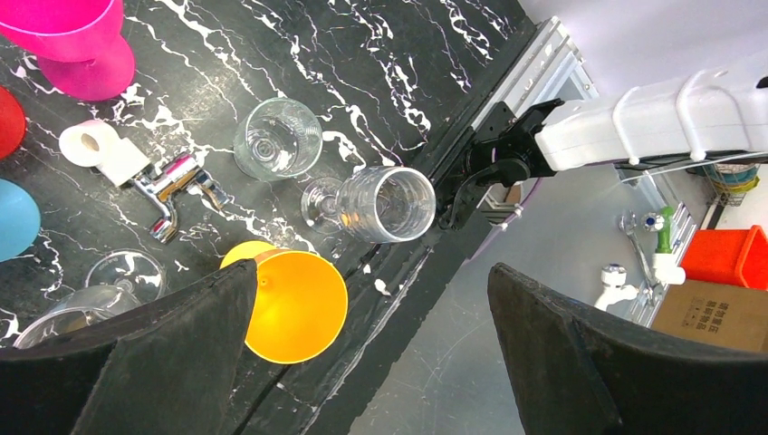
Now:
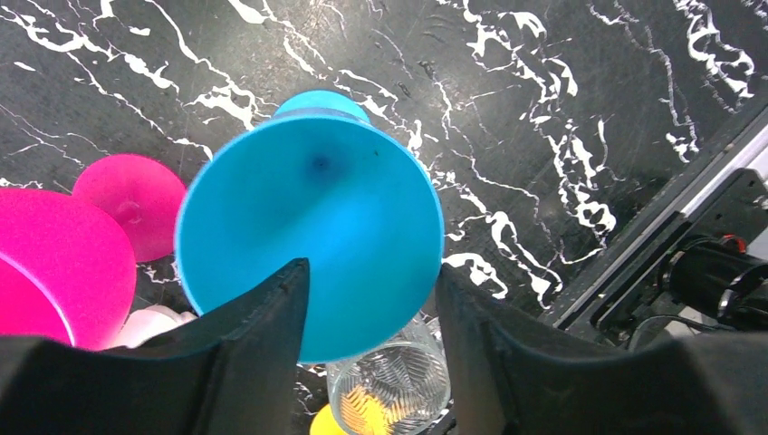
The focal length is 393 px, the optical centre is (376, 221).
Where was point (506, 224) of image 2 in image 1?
[359, 114]
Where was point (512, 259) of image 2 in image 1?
[366, 141]
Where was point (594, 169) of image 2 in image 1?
[411, 87]
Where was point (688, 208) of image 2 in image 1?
[474, 124]
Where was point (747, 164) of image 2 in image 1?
[501, 99]
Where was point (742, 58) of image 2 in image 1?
[481, 36]
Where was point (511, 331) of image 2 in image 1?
on the gripper
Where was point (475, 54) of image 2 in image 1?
[329, 3]
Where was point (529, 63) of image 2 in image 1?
[362, 15]
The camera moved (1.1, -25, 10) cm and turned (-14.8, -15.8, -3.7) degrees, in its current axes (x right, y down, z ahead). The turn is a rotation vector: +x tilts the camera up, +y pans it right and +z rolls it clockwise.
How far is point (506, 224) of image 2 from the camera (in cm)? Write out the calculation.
Same point in image 1: (359, 114)
Lens distortion: small
Without the rotation = (359, 114) rotated by (14.8, 15.8, 3.7) degrees = (486, -10)
Parallax in y = -10 - 224 = -234 px
Pixels from centre = -10 - 221 = -231 px
Depth = (focal length · move down - pixels from centre · move ahead) / parallax = (393 · (-25) - (-231) · 10) / (-234) = (-9825 - (-2310)) / (-234) = -7515 / (-234) = 32.1 cm
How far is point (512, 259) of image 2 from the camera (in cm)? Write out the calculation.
Same point in image 1: (366, 141)
Lens distortion: small
Without the rotation = (366, 141) rotated by (14.8, 15.8, 3.7) degrees = (491, 24)
Parallax in y = 24 - 259 = -235 px
Pixels from centre = 24 - 221 = -197 px
Depth = (focal length · move down - pixels from centre · move ahead) / parallax = (393 · (-25) - (-197) · 10) / (-235) = (-9825 - (-1970)) / (-235) = -7855 / (-235) = 33.4 cm
